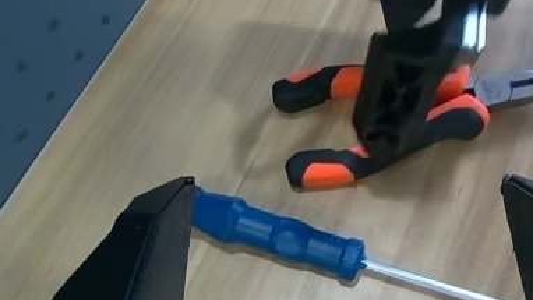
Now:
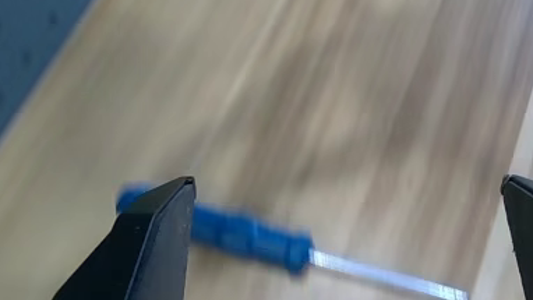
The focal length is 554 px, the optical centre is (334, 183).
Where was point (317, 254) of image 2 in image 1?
[368, 261]
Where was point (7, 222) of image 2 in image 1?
[57, 218]
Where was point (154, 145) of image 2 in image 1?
[204, 147]
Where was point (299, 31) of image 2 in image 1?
[348, 39]
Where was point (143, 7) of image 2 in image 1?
[193, 11]
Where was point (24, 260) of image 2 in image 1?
[74, 256]
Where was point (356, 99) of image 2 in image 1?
hidden
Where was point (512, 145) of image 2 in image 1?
out of view
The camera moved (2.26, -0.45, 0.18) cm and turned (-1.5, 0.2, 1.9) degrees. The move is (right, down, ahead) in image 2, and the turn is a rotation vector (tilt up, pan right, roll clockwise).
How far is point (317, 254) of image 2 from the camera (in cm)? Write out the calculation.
In image 1: (368, 261)
Lens distortion: small
Without the rotation = (368, 261) rotated by (1.5, -0.2, -1.9) degrees = (368, 245)
Shift in x = 368 − 317 = 51 px
Pixels from centre = 368 − 334 = 34 px
Depth = (focal length × move right − pixels from centre × move ahead) ÷ shift = (554 × 2.26 − 34 × 0.18) ÷ 51 = (1252.04 − 6.12) ÷ 51 = 1245.92 ÷ 51 = 24.4 cm
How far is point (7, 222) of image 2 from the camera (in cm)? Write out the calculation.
In image 1: (57, 218)
Lens distortion: small
Without the rotation = (57, 218) rotated by (1.5, -0.2, -1.9) degrees = (56, 213)
Shift in x = 56 − 7 = 49 px
Pixels from centre = 56 − 334 = -278 px
Depth = (focal length × move right − pixels from centre × move ahead) ÷ shift = (554 × 2.26 − (-278) × 0.18) ÷ 49 = (1252.04 − (-50.04)) ÷ 49 = 1302.08 ÷ 49 = 26.6 cm
